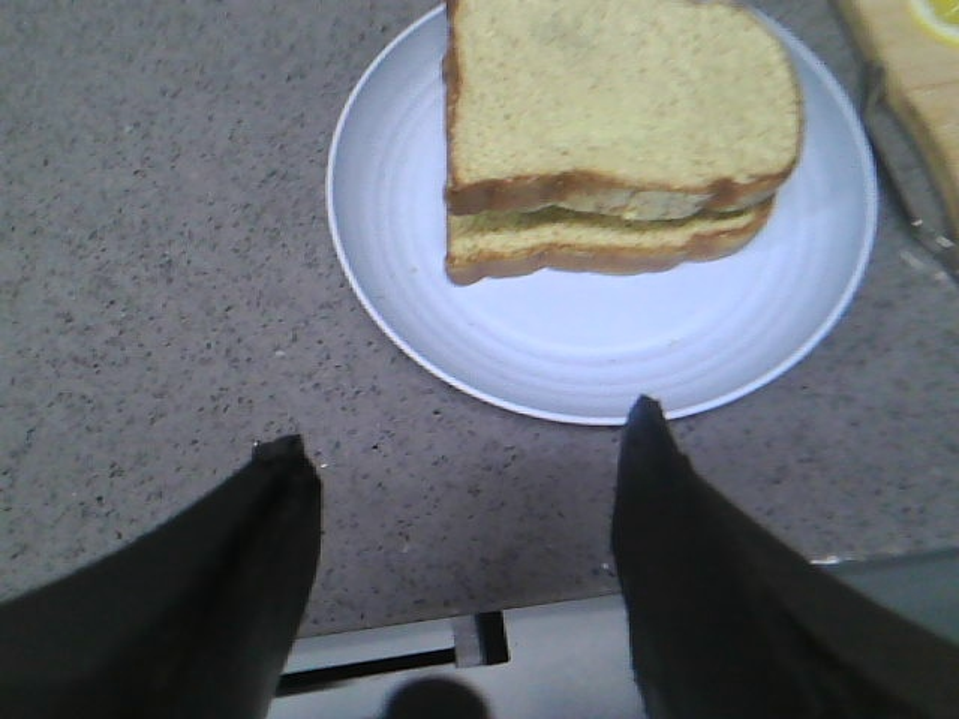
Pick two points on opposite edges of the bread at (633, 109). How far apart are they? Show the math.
Actual span ~ 13.9 cm
Endpoints: (447, 109), (800, 109)
Span in pixels = 800 - 447 = 353 px
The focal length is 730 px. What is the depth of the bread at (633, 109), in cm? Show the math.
Depth = focal length * actual span / span in pixels = 730 * 13.9 / 353 = 28.7 cm
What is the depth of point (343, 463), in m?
0.297
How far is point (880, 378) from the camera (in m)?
0.295
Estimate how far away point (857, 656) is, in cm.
6.5
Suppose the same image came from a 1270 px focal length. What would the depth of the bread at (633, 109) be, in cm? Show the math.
Depth = focal length * actual span / span in pixels = 1270 * 13.9 / 353 = 50.0 cm
